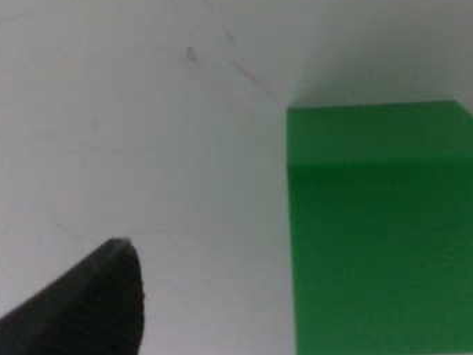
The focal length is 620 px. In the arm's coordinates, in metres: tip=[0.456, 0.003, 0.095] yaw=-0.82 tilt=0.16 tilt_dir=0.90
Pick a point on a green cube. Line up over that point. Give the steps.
Green cube: at (379, 194)
Spot straight below the gripper: (331, 233)
Error right in the picture ≈ 0.012 m
Error up in the picture ≈ 0.010 m
Picture right, in the arm's axes = (cos(yaw), sin(yaw)) = (cos(-0.82), sin(-0.82)) = (0.682, -0.731)
Picture up, in the arm's axes = (-sin(yaw), cos(yaw)) = (0.731, 0.682)
Move = error right * picture right + error up * picture up = 0.012 * (0.682, -0.731) + 0.010 * (0.731, 0.682) = (0.015, -0.002) m
Goal = tip + move = (0.456, 0.003) + (0.015, -0.002) = (0.471, 0.001) m
Length of the move = sqrt(0.015^2 + (-0.002)^2) = 0.015 m
Lined up before moving (within 0.02 m)? 0.015 < 0.02, so yes
